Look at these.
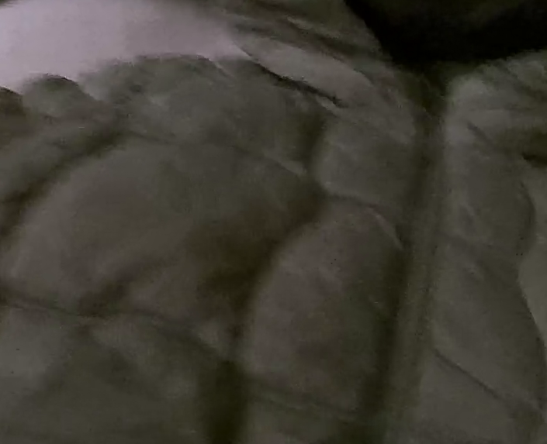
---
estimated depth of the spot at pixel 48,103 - 24 cm
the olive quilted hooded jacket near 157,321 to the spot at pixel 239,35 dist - 23 cm
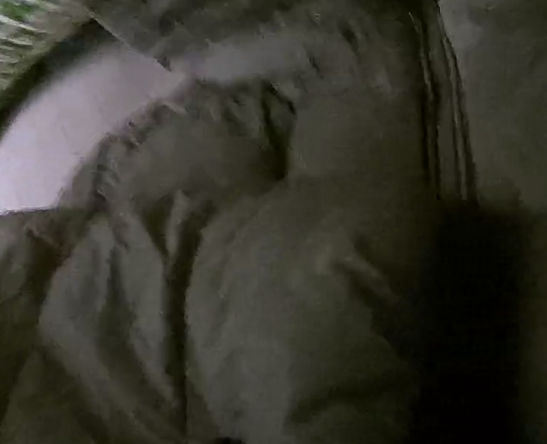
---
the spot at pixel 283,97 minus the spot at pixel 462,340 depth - 9 cm
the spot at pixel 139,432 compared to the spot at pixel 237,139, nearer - the spot at pixel 139,432
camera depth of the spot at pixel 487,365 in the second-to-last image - 17 cm
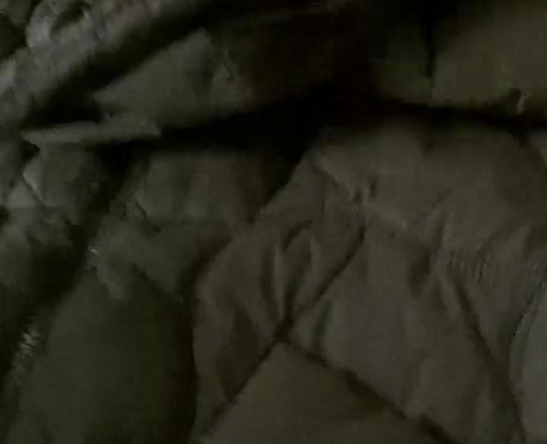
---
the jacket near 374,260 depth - 13 cm
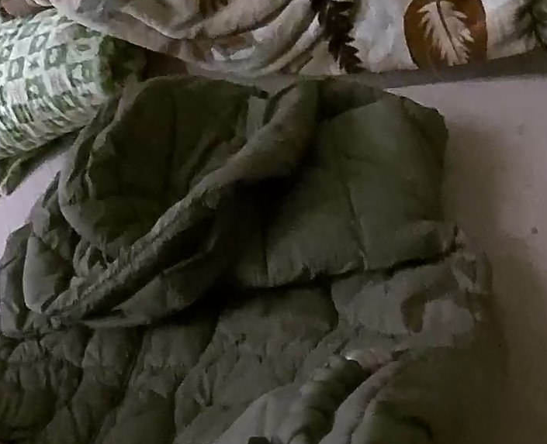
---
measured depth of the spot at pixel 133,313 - 34 cm
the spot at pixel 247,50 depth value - 63 cm
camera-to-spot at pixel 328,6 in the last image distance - 59 cm
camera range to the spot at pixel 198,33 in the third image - 14 cm
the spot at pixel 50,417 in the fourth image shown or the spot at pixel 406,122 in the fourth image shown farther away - the spot at pixel 406,122 in the fourth image shown
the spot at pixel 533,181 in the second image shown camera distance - 13 cm
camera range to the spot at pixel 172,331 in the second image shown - 14 cm
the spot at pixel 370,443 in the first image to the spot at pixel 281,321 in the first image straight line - 5 cm
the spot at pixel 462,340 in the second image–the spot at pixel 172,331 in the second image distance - 8 cm
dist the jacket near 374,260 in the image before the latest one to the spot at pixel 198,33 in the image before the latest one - 9 cm
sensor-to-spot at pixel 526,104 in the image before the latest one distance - 15 cm
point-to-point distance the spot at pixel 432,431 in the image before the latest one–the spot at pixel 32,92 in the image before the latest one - 16 cm
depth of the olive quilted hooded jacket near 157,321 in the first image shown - 16 cm
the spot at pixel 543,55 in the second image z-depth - 15 cm
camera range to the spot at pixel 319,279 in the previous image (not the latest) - 13 cm
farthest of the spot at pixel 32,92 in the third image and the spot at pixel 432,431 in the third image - the spot at pixel 32,92 in the third image
